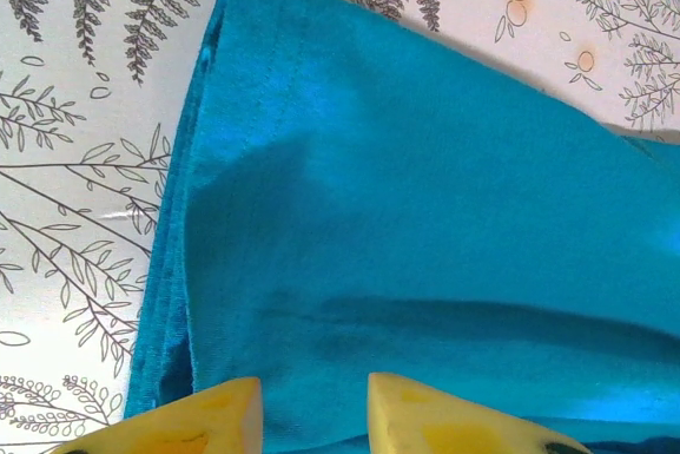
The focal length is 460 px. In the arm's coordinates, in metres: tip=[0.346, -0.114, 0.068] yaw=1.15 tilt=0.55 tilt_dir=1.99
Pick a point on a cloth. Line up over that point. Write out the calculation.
Cloth: at (385, 206)
Where the gripper would land: (254, 337)
Offset right in the picture: about 0.044 m
Offset up in the picture: about 0.039 m
Picture right, in the arm's axes = (cos(yaw), sin(yaw)) = (cos(1.15), sin(1.15)) = (0.408, 0.913)
Picture up, in the arm's axes = (-sin(yaw), cos(yaw)) = (-0.913, 0.408)
Move = offset right * picture right + offset up * picture up = 0.044 * (0.408, 0.913) + 0.039 * (-0.913, 0.408) = (-0.018, 0.056) m
New position = tip + move = (0.346, -0.114) + (-0.018, 0.056) = (0.328, -0.058) m
Length of the move = sqrt((-0.018)^2 + 0.056^2) = 0.059 m
Lined up to begin with (within 0.02 m)? 0.059 >= 0.02, so no
